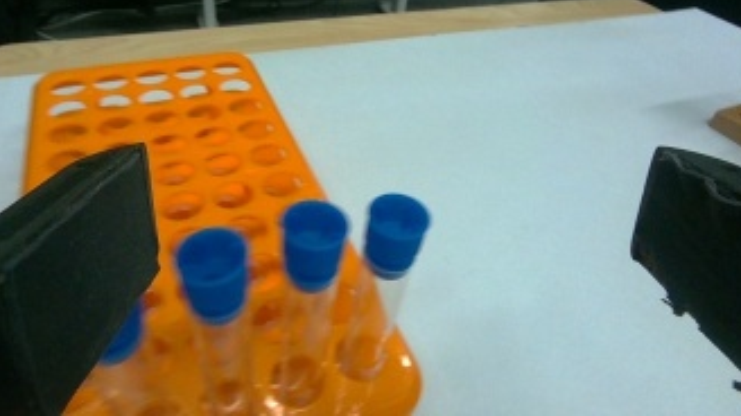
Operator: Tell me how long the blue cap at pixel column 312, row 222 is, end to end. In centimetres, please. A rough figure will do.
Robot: 2 centimetres
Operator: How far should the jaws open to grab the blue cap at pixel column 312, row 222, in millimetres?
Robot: 13 millimetres
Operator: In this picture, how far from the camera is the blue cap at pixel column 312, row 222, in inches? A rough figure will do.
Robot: 5 inches
